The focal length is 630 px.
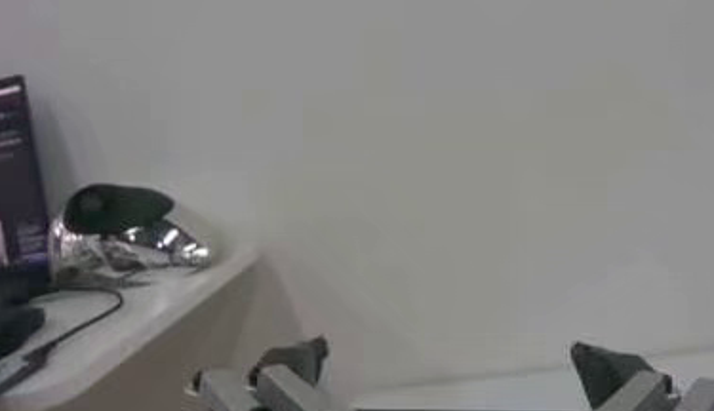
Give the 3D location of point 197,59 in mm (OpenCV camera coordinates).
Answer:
(-188, -173, 767)

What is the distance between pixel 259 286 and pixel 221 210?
10.6 cm

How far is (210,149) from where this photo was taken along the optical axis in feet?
2.578

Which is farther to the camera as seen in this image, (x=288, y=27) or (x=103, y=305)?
(x=288, y=27)

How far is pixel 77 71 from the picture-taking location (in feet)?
2.680

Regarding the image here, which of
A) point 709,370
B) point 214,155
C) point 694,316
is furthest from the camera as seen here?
point 214,155

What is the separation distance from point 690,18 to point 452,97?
0.259 metres

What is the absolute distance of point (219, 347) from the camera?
33.11 inches

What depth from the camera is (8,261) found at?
2.731 feet

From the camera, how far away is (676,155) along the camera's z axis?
63.0 centimetres

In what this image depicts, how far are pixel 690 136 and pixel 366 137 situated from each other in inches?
13.92

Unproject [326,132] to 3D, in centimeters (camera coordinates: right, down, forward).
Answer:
(-3.3, -8.5, 73.8)

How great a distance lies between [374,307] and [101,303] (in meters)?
0.297

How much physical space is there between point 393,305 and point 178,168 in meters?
0.316

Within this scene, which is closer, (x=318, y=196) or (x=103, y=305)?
(x=103, y=305)

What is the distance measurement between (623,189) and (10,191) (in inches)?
29.00

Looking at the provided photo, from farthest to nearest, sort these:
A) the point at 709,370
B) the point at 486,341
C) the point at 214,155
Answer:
the point at 214,155 > the point at 486,341 > the point at 709,370

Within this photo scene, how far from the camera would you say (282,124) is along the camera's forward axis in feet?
2.467

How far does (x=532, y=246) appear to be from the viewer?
27.30 inches

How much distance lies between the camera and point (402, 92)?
2.306ft

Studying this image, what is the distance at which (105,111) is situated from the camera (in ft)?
2.680

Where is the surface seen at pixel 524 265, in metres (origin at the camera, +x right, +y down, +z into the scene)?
(0.192, 0.069, 0.701)
